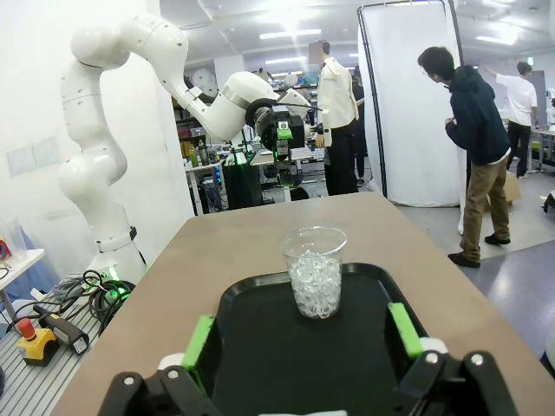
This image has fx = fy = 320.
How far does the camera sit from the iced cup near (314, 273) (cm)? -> 37.3 cm
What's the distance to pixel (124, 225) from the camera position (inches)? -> 30.4 in
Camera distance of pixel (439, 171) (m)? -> 2.780 m
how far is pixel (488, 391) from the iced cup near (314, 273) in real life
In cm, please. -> 30.2 cm
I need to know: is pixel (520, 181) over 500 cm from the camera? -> no
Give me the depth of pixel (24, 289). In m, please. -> 1.587 m
